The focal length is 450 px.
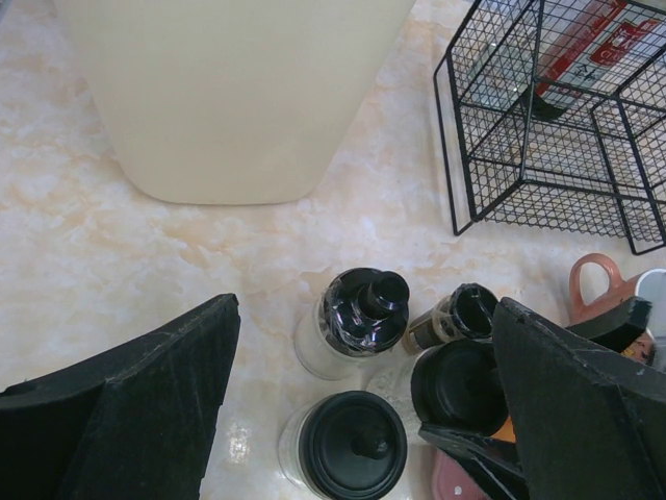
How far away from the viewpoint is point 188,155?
1.072 ft

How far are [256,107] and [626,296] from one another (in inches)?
13.28

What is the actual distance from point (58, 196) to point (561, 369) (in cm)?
40.8

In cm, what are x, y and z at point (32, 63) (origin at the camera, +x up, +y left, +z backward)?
(17.2, 27.5, -42.7)

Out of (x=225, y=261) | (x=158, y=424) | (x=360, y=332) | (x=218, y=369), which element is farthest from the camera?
(x=225, y=261)

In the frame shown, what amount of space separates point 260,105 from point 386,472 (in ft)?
0.75

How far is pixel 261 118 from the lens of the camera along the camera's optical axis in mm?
290

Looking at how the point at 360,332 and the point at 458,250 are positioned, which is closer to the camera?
the point at 360,332

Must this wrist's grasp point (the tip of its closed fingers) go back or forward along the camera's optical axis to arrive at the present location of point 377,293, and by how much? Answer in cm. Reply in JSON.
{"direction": "forward", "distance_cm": 11.3}

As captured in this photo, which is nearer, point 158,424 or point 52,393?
point 52,393

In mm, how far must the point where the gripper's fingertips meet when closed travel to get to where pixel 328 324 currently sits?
143

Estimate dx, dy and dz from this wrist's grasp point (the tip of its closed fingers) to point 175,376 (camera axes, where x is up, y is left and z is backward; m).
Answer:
(-0.009, 0.045, 0.045)

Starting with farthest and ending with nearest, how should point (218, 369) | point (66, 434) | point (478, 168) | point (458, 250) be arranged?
point (478, 168), point (458, 250), point (218, 369), point (66, 434)

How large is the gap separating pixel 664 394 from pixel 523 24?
1.333 feet

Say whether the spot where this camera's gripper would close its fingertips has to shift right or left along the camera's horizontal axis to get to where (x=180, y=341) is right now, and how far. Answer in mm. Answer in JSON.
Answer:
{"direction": "left", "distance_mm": 45}

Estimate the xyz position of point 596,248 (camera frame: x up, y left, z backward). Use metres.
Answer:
(0.002, -0.312, -0.509)

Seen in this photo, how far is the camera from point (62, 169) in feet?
1.29

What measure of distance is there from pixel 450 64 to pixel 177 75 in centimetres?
36.2

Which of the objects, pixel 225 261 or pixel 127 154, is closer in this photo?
pixel 127 154

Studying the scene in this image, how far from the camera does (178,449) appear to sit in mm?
106

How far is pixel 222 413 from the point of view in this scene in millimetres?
349

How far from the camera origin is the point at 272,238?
1.362ft

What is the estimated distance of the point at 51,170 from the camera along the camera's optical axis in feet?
1.28

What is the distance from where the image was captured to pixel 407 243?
1.471ft

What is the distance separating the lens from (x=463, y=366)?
279 mm

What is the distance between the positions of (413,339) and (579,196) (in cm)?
31.2

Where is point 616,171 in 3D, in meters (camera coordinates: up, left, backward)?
(0.104, -0.376, -0.569)
